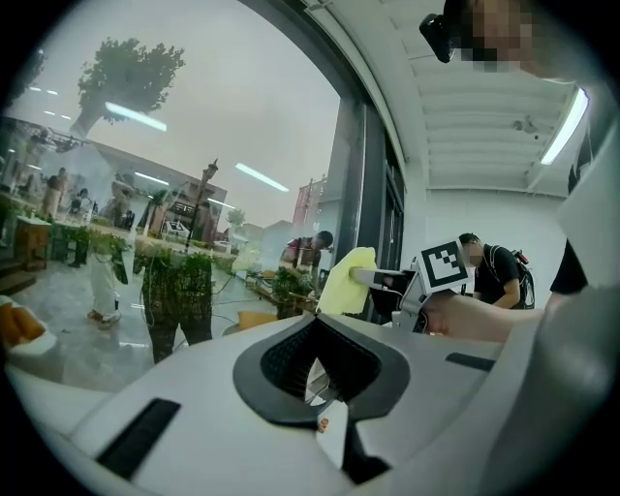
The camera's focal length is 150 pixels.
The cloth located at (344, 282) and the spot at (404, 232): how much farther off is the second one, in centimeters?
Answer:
115 cm
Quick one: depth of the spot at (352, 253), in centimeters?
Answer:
28 cm
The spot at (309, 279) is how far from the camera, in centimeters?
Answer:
59 cm
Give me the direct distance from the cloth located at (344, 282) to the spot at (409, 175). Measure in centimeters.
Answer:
184 cm
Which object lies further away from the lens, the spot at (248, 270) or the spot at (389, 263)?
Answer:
the spot at (389, 263)
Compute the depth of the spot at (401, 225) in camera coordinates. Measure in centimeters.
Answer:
142 cm
